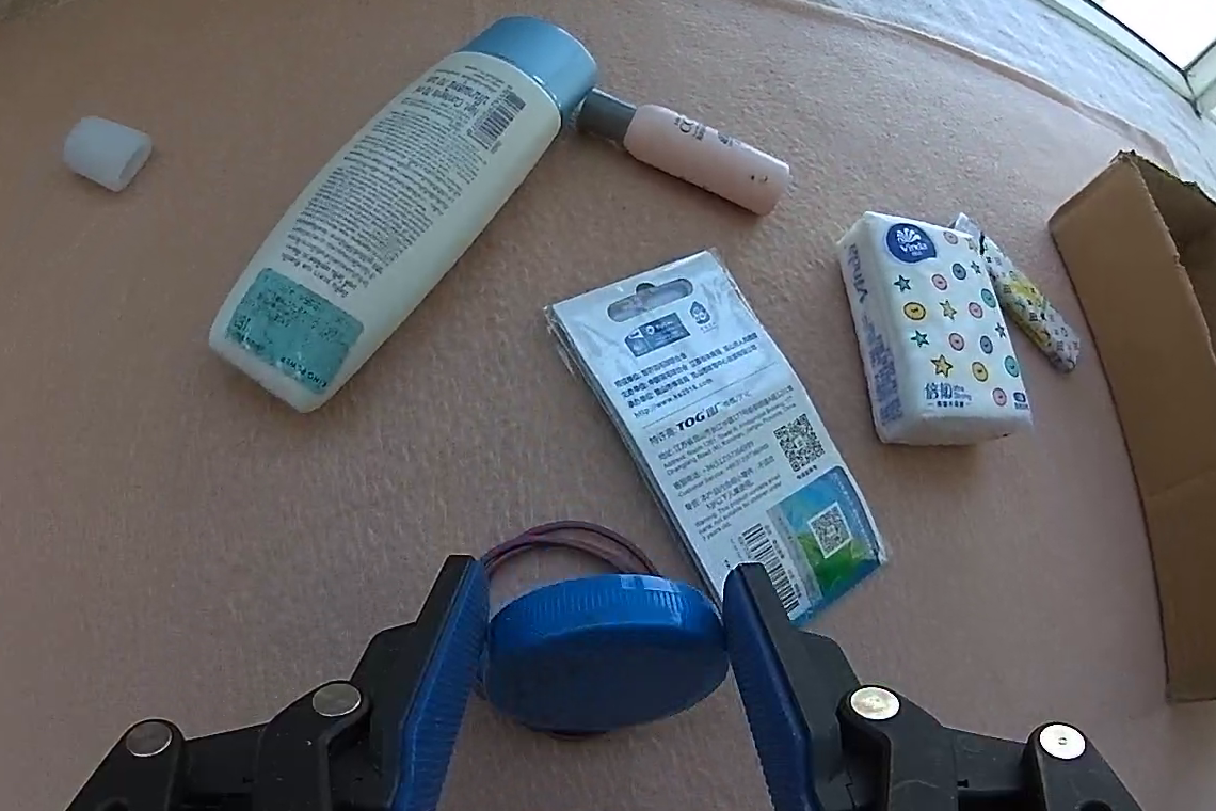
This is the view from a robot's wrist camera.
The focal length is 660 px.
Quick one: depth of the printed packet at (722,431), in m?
around 0.174 metres
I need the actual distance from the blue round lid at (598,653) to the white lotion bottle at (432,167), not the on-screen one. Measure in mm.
around 126 millimetres
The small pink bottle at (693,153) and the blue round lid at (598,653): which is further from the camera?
the small pink bottle
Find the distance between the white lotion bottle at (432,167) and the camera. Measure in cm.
around 16.1 centimetres
